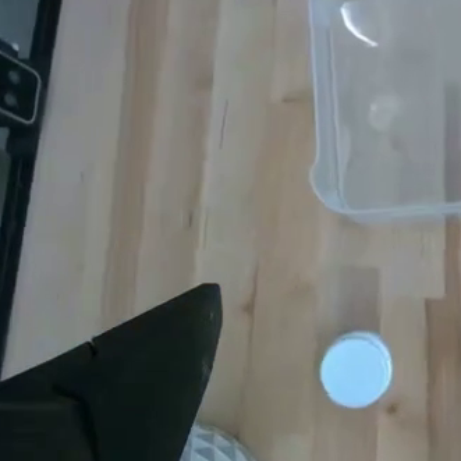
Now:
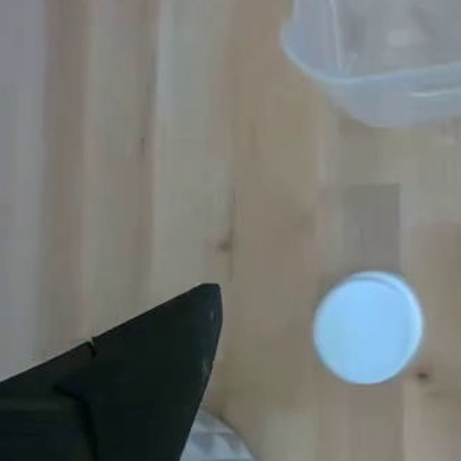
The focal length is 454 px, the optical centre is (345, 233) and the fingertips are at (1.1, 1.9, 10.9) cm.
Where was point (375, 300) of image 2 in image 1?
[360, 353]
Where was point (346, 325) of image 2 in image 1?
[342, 369]
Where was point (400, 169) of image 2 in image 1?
[380, 257]
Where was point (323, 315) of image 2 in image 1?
[323, 364]
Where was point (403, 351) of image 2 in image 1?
[378, 388]
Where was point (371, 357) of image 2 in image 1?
[358, 390]
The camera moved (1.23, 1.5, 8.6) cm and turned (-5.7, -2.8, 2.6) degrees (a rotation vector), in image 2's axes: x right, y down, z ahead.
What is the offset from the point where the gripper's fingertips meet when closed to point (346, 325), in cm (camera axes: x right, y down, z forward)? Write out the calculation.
In image 1: (342, 369)
Lens distortion: small
Without the rotation = (342, 369) rotated by (5.7, 2.8, -2.6) degrees = (369, 321)
Shift in x = 369 − 346 = 23 px
Pixels from centre = 369 − 345 = 24 px
Depth = (focal length × move right − pixels from centre × move ahead) ÷ shift = (454 × 1.23 − 24 × 8.6) ÷ 23 = (558.42 − 206.4) ÷ 23 = 352.02 ÷ 23 = 15.3 cm
Right of the camera = (x − centre x) × depth ÷ focal length = (346 − 345) × 15.3 ÷ 454 = 0.0 cm
Down from the camera = (y − centre y) × depth ÷ focal length = (325 − 233) × 15.3 ÷ 454 = 3.1 cm
From the fingertips = (right, down, depth) − fingertips = (0.0, 3.1, 15.3) − (1.1, 1.9, 10.9) = (-1.1, 1.2, 4.4) cm
Between the fingers? no
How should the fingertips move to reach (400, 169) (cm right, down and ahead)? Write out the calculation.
In image 1: (380, 257)
Lens distortion: small
Without the rotation = (380, 257) rotated by (5.7, 2.8, -2.6) degrees = (402, 210)
Shift in y = 210 − 169 = 41 px
Pixels from centre = 210 − 233 = -23 px
Depth = (focal length × move down − pixels from centre × move ahead) ÷ shift = (454 × 1.5 − (-23) × 8.6) ÷ 41 = (681 − (-197.8)) ÷ 41 = 878.8 ÷ 41 = 21.4 cm
Right of the camera = (x − centre x) × depth ÷ focal length = (400 − 345) × 21.4 ÷ 454 = 2.6 cm
Down from the camera = (y − centre y) × depth ÷ focal length = (169 − 233) × 21.4 ÷ 454 = -3.0 cm
From the fingertips = (right, down, depth) − fingertips = (2.6, -3.0, 21.4) − (1.1, 1.9, 10.9) = (1.5, -4.9, 10.5) cm
Between the fingers? no
